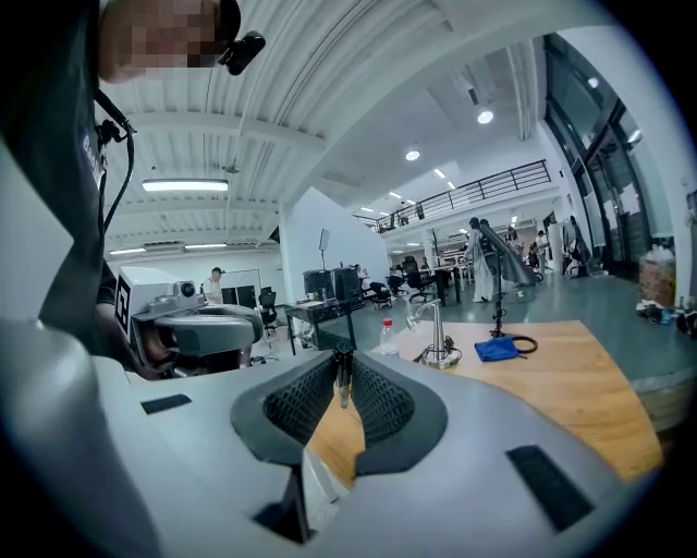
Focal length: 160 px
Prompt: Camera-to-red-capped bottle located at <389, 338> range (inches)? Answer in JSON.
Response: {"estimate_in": 20.4}

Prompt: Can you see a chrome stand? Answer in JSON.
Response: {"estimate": true}

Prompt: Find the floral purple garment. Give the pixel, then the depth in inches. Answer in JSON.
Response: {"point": null, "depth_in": null}

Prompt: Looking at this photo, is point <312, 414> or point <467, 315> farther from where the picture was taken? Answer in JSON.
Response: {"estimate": "point <467, 315>"}

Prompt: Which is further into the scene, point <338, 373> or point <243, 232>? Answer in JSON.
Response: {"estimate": "point <243, 232>"}

